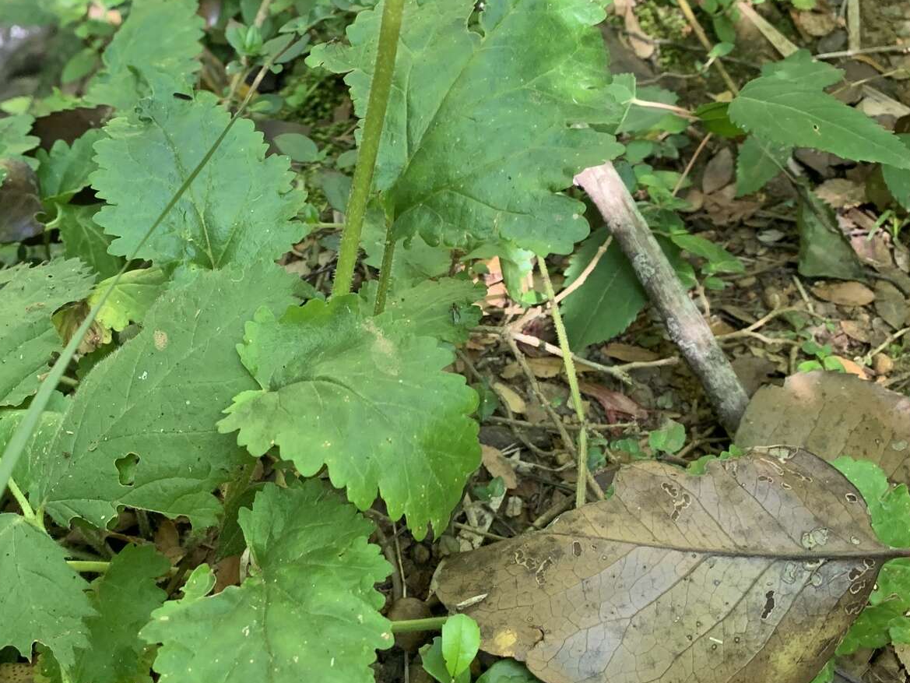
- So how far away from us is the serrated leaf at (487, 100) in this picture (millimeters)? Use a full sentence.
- Along the camera's viewing axis, the serrated leaf at (487, 100) is 304 millimeters out.
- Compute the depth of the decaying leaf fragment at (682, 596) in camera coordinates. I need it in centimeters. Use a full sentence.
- The decaying leaf fragment at (682, 596) appears at a camera distance of 28.5 centimeters.
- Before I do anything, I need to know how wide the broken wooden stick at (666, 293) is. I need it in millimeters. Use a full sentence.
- The span of the broken wooden stick at (666, 293) from edge to edge is 11 millimeters.
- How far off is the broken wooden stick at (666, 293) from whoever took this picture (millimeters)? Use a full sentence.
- The range from the camera to the broken wooden stick at (666, 293) is 364 millimeters.
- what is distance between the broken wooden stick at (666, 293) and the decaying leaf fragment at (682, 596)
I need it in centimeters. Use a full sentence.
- The straight-line distance between the broken wooden stick at (666, 293) and the decaying leaf fragment at (682, 596) is 11.3 centimeters.
